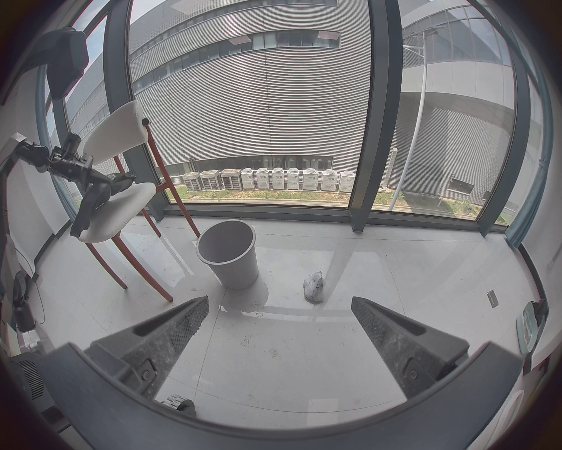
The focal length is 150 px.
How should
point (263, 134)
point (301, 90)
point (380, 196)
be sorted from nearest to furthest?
point (301, 90) < point (263, 134) < point (380, 196)

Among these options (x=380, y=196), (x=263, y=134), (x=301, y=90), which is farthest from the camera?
(x=380, y=196)

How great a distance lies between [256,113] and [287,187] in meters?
0.458

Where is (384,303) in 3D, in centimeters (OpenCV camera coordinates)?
(45.4, 34.0, 53.4)

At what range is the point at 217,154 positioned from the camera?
0.823 m

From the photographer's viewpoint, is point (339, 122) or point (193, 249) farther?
point (193, 249)

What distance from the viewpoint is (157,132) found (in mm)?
735

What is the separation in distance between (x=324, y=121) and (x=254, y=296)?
88.7 cm

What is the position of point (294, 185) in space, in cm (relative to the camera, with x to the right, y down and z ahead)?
(8.9, -24.4, 90.5)

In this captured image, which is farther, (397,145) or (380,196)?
(380,196)

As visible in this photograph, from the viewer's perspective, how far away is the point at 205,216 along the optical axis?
1.038m

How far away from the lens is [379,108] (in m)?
0.480

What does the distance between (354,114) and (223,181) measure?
855mm

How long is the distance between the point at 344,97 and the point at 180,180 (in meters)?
1.149

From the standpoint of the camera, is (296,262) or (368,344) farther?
(296,262)

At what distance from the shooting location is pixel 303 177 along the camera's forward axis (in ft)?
2.844

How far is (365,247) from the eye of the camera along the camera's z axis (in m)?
0.778

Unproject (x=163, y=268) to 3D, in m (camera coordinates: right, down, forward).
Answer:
(-0.652, 0.242, 0.705)

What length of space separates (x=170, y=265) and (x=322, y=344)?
2.754ft

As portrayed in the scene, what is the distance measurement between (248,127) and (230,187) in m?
0.401

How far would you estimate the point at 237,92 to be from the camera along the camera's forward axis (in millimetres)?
593

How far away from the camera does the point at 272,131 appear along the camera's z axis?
28.21 inches

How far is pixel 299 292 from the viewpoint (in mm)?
616
